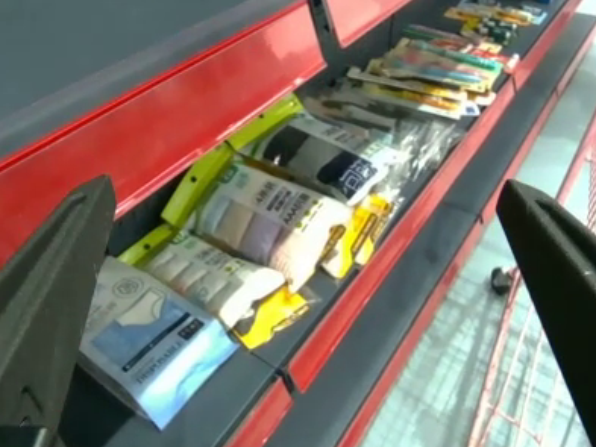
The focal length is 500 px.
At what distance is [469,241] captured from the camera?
1.34 meters

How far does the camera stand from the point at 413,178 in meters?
0.84

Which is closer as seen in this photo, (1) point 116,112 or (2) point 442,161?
(1) point 116,112

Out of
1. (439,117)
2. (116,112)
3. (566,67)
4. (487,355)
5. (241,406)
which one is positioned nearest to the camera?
(116,112)

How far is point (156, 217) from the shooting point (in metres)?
0.76

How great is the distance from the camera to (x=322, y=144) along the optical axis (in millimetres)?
729

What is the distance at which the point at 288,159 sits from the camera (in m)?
0.72

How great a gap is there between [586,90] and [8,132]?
2.42 metres

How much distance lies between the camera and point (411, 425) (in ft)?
3.59

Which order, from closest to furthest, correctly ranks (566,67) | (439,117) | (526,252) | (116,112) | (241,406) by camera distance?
(526,252) → (116,112) → (241,406) → (439,117) → (566,67)

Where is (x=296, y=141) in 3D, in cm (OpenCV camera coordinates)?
(-0.5, -12.0, 74.1)

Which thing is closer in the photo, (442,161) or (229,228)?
(229,228)

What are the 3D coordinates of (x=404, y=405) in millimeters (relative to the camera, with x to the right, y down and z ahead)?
(230, 402, 1121)

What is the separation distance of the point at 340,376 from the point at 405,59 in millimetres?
687

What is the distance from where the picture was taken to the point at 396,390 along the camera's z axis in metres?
1.15

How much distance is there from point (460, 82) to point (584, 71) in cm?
156.7

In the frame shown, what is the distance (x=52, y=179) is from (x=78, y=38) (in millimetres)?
81

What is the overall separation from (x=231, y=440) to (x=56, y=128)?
0.44 meters

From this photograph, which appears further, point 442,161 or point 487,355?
point 487,355

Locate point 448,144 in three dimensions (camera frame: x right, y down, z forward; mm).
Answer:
(263, -139, 902)

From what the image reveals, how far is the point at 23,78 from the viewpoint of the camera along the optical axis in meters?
0.19

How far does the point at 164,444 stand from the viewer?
0.52 m

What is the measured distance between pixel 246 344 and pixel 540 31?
116.2 cm
